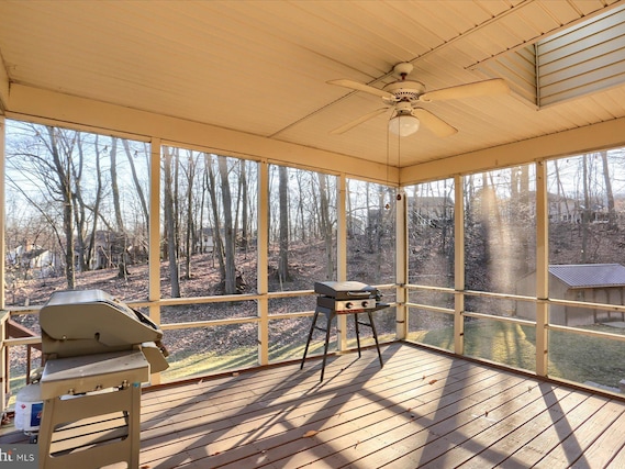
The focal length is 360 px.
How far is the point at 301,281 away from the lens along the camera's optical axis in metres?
5.03

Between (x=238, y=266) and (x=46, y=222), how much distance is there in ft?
6.95

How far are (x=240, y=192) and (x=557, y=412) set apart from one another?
4136mm

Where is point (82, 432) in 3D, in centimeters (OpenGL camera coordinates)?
(-169, -146, -269)

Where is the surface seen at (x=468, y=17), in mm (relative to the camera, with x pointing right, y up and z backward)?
(875, 1220, -2039)

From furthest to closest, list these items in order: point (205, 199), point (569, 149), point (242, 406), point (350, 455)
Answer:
point (205, 199) > point (569, 149) > point (242, 406) > point (350, 455)

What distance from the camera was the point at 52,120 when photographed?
311 cm

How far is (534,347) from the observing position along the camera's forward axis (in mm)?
4125

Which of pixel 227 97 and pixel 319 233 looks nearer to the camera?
pixel 227 97

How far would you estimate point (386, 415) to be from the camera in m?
3.02

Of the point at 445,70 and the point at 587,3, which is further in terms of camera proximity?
the point at 445,70

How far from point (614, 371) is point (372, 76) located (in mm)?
3688

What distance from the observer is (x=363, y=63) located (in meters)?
2.56

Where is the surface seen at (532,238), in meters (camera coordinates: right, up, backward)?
(2.57, -0.05, -4.24)

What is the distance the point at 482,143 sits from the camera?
14.4 ft

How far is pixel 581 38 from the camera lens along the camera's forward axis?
2.87 m

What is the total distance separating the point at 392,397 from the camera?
3.40m

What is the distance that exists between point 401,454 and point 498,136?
345cm

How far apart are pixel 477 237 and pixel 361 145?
1.95m

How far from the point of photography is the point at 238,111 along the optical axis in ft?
11.5

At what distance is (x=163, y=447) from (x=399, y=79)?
3.11 metres

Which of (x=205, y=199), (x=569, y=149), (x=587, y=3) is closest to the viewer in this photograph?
(x=587, y=3)

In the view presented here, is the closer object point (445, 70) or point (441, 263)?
point (445, 70)
